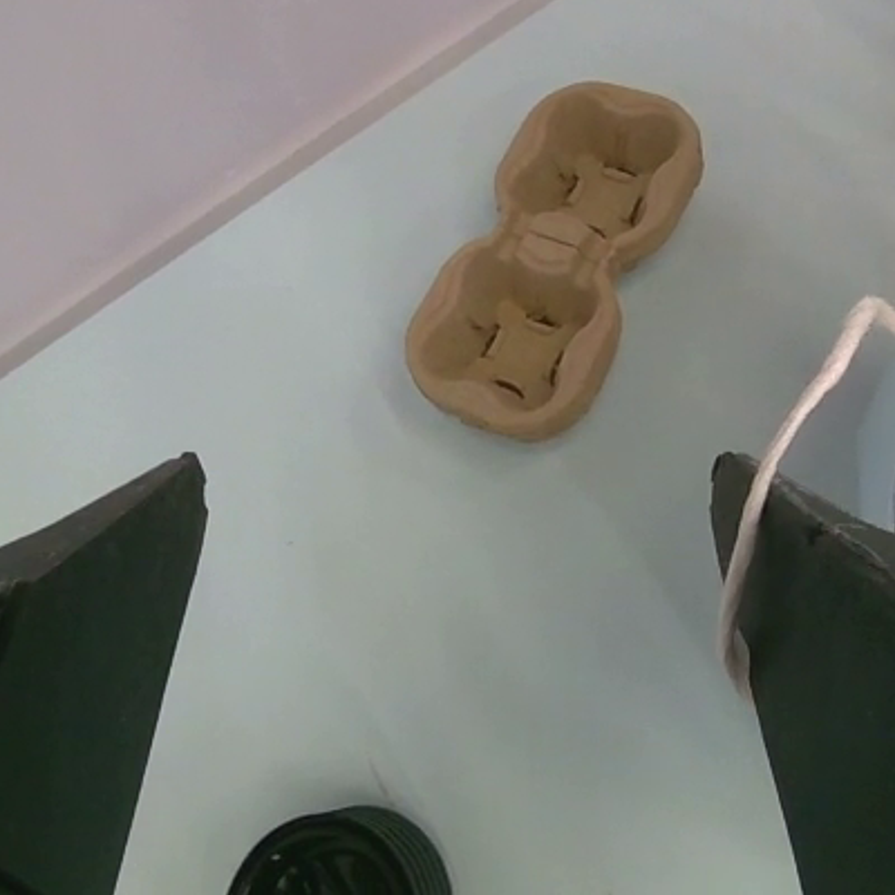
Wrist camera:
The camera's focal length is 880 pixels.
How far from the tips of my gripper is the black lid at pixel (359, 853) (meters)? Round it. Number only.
0.30
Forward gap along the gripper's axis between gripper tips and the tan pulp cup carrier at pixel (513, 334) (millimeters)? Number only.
256
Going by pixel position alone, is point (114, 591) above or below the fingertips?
below
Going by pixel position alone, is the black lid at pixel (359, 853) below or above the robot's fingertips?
below
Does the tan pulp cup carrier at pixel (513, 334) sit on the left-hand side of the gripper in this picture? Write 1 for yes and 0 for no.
0
